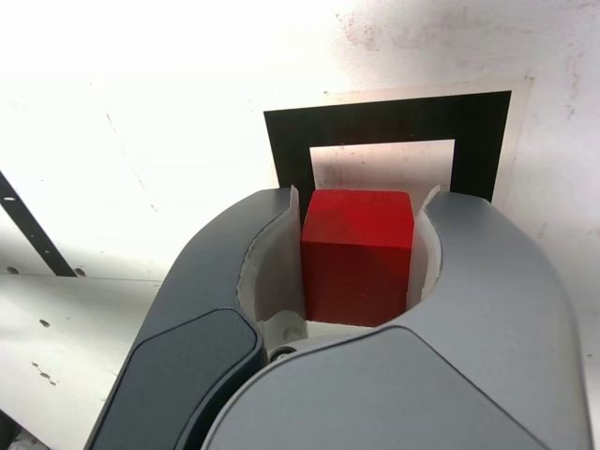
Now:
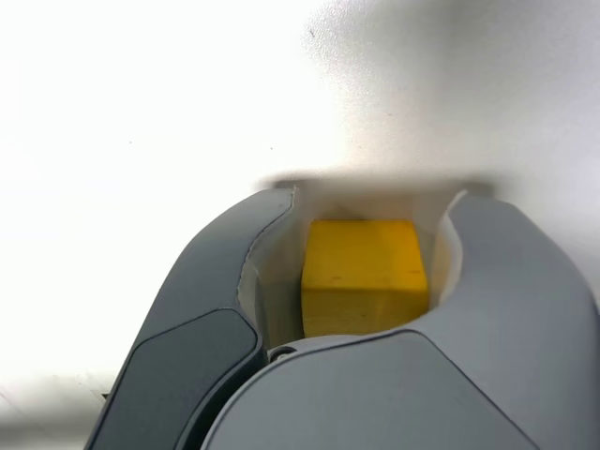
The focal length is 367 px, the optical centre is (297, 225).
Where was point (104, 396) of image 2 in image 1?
[265, 116]
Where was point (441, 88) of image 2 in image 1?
out of view
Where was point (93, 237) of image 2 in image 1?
out of view
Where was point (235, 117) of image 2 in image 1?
out of view
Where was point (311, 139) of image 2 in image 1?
out of view
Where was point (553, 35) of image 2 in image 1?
out of view
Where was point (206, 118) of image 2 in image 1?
out of view
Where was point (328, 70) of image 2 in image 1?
out of view
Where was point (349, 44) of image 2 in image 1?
out of view
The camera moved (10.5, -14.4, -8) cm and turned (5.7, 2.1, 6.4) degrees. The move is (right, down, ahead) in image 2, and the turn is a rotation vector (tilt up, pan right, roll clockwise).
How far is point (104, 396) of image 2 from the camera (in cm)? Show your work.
Match in image 1: (265, 116)
Lens distortion: small
Corrected for the turn = (265, 116) rotated by (-5.7, -2.1, -6.4) degrees = (243, 159)
Parallax in y = 159 - 396 = -237 px
Pixels from centre = 159 - 225 = -66 px
Depth = (focal length × move down - pixels from centre × move ahead) / parallax = (367 × (-14.4) - (-66) × (-8)) / (-237) = (-5284.8 - 528) / (-237) = -5812.8 / (-237) = 24.5 cm
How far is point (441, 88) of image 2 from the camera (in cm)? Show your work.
Match in image 1: out of view, so can't triangulate
Estimated depth ≈ 11.5 cm
